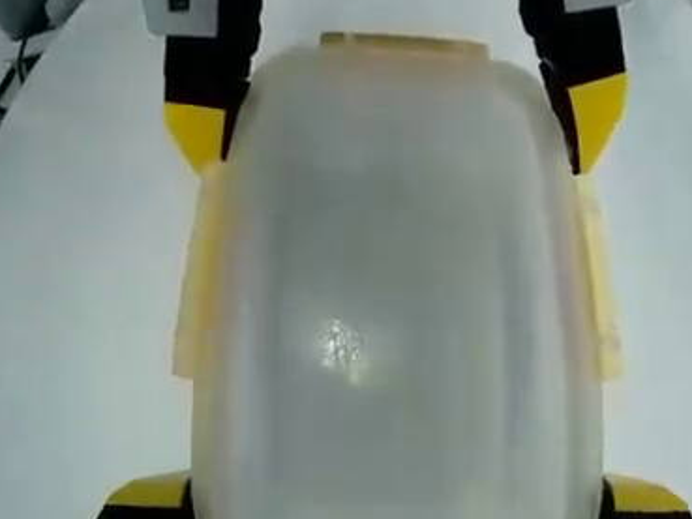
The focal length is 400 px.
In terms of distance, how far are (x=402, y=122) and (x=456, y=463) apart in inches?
4.58

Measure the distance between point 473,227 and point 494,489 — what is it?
0.084m

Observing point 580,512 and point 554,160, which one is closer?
point 580,512

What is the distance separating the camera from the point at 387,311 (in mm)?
119

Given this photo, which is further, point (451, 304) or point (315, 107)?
point (315, 107)

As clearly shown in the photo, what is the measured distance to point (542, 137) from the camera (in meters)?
0.136

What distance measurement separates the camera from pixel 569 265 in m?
0.120

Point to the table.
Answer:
(36, 338)

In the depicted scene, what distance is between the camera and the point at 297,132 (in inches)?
5.46

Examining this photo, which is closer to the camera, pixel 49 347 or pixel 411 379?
pixel 411 379

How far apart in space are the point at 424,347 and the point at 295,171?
73mm

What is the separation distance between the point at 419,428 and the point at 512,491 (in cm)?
3.6

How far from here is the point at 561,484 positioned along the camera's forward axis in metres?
0.093

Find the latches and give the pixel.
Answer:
[593, 291]

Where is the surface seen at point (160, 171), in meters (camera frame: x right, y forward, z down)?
(-0.105, 0.205, -0.052)

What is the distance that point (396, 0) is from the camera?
0.847 ft

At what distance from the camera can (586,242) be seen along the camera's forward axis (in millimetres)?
123

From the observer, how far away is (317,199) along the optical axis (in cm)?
13.2

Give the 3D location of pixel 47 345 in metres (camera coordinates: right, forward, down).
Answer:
(-0.168, 0.172, 0.041)
